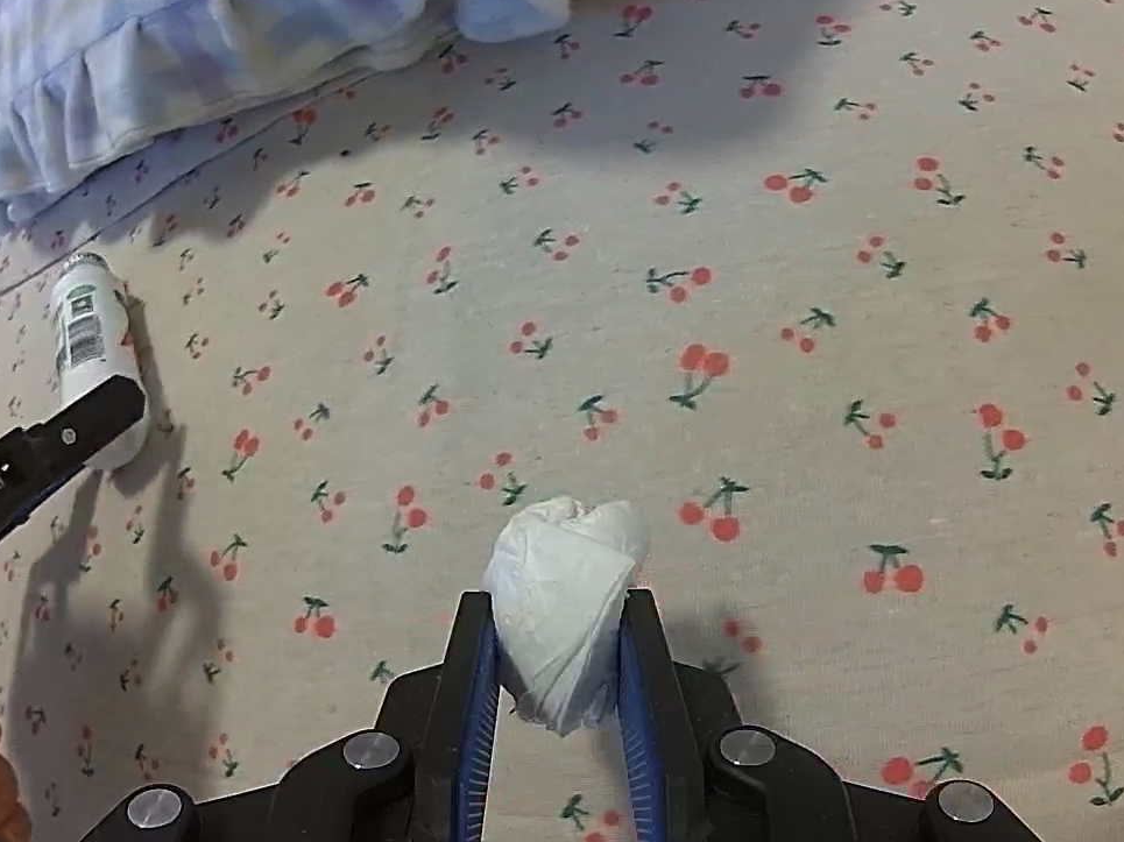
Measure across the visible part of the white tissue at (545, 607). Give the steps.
Real span ≈ 2.0 cm
Endpoints: (490, 595), (618, 624)
Apparent span = √((618 − 490)² + (624 − 595)²) = 131 px
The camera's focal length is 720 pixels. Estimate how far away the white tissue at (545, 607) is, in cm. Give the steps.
Depth = focal length × real span / apparent span = 720 × 2.0 / 131 = 11.0 cm
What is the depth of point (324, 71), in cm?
25.5
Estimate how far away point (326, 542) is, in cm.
19.7
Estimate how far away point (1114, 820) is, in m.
0.101
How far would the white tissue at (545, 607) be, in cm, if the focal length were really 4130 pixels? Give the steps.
Depth = focal length × real span / apparent span = 4130 × 2.0 / 131 = 63.1 cm
